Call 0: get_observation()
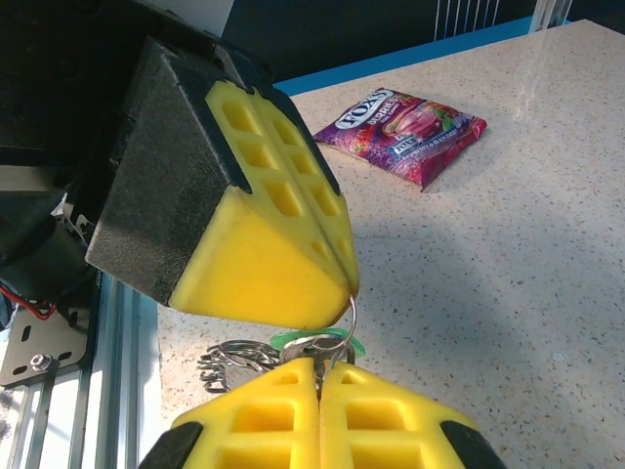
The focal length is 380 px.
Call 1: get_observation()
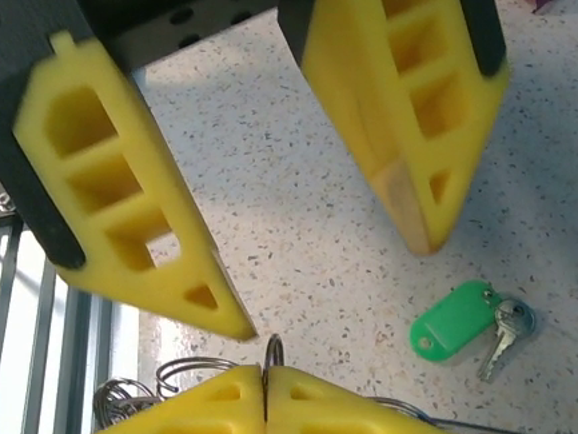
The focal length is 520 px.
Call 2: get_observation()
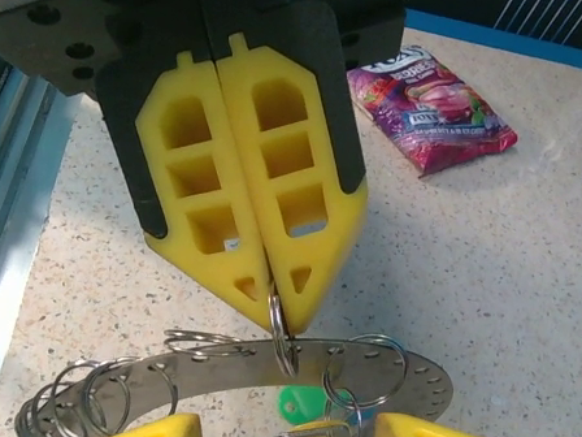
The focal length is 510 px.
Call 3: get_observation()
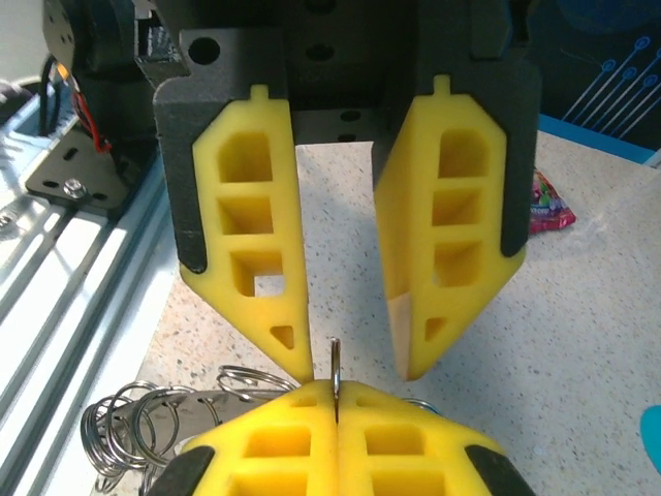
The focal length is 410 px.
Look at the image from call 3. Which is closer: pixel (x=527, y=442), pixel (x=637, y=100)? Pixel (x=527, y=442).
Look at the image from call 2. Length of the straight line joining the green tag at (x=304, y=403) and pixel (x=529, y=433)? 14.2 centimeters.
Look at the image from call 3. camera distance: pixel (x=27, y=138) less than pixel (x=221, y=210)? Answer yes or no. No.
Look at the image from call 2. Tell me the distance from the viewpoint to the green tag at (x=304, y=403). 27.0 centimeters.
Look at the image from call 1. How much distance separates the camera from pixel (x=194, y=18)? 12.6 centimeters.
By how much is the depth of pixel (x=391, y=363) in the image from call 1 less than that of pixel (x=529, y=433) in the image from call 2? 4.5 centimeters.
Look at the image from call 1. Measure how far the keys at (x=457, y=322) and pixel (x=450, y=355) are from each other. 1.6 centimeters.
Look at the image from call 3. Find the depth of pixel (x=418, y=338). 8.9 centimeters.
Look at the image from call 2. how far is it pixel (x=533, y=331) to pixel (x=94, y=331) 29.0 centimeters.
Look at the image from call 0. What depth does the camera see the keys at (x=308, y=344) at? 9.8 centimeters.
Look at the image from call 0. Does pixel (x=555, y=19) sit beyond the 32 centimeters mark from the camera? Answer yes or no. Yes.
